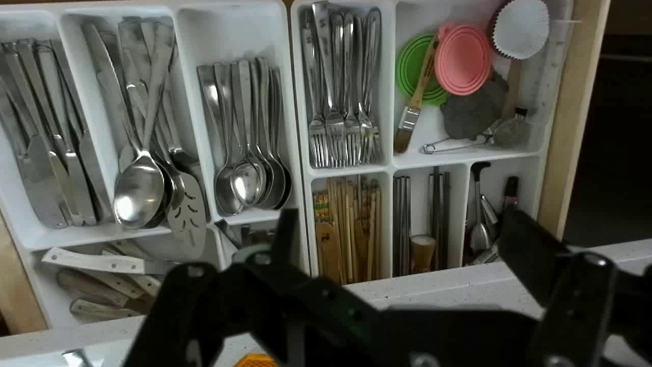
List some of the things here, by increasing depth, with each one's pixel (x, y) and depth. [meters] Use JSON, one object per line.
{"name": "white plastic cutlery tray", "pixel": [207, 32], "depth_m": 0.452}
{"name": "silver serving spoon", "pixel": [139, 190], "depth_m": 0.469}
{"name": "silver spoon", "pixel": [256, 81], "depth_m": 0.476}
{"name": "silver spoon", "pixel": [276, 111], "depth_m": 0.500}
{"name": "white paper baking cup", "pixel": [520, 28], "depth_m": 0.503}
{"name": "silver table knife", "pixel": [116, 264], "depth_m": 0.506}
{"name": "silver spoon", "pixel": [248, 182], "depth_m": 0.511}
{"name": "pink silicone lid", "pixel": [462, 64], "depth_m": 0.517}
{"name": "green silicone lid", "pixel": [409, 61], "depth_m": 0.518}
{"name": "silver spoon", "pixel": [276, 186], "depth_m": 0.524}
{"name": "silver fork", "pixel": [334, 123], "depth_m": 0.524}
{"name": "silver fork", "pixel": [318, 147], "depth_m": 0.530}
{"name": "silver fork", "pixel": [351, 125], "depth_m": 0.531}
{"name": "silver fork", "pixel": [365, 128], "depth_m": 0.537}
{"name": "wooden pastry brush", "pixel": [409, 117], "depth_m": 0.543}
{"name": "silver fork", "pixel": [373, 152], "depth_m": 0.552}

